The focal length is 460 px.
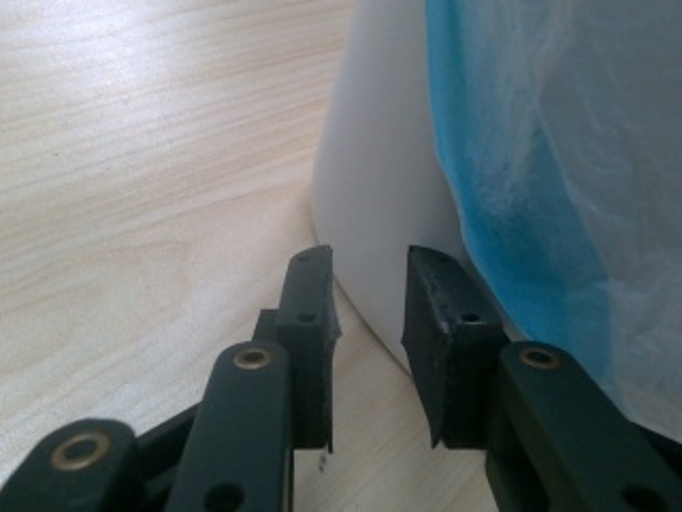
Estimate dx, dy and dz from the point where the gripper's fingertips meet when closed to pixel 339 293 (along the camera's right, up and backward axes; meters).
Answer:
(-0.006, -0.006, -0.049)

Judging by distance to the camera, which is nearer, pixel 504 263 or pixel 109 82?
pixel 504 263

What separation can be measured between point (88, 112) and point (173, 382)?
113 millimetres

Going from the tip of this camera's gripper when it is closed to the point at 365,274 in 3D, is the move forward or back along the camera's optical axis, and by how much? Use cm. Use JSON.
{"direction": "forward", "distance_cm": 2.2}

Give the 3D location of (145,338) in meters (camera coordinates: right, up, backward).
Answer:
(-0.058, -0.024, -0.135)

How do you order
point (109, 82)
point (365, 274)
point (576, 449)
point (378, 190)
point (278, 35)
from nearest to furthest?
point (576, 449)
point (378, 190)
point (365, 274)
point (109, 82)
point (278, 35)

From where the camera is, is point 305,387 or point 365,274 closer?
point 305,387

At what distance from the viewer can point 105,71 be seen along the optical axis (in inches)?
7.41

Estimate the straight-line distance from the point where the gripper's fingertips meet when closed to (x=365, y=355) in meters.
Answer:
0.046

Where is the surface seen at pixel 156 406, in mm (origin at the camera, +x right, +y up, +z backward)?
(-51, -42, -126)

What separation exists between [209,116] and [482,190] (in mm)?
140

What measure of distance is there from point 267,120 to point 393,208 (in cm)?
11.5

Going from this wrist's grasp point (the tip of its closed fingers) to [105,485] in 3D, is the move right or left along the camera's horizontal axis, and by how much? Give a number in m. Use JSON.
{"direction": "left", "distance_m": 0.032}

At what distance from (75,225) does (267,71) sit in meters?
0.116

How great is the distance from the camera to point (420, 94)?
0.086 meters

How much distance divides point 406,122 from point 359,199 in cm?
3.2

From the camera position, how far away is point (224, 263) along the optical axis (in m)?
0.156

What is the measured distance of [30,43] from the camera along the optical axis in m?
0.185

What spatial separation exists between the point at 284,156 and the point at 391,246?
93mm

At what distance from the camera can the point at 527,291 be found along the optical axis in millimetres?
91

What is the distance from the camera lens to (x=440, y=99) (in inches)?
3.20

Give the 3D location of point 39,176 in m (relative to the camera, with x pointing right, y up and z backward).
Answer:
(-0.103, 0.027, -0.154)

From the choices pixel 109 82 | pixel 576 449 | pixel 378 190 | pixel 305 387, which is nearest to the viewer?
pixel 576 449

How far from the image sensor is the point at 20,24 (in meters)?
0.189

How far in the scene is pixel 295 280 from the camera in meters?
0.093

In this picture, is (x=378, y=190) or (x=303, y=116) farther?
(x=303, y=116)

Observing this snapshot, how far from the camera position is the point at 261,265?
159 mm
